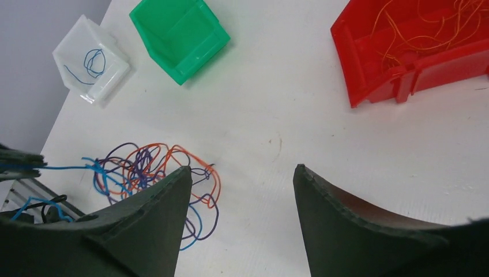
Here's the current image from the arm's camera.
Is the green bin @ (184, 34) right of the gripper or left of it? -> left
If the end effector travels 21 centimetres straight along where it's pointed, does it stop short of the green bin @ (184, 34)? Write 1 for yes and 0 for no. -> 1
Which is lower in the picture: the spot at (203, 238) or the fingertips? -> the spot at (203, 238)
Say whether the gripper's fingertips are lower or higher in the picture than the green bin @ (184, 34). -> lower
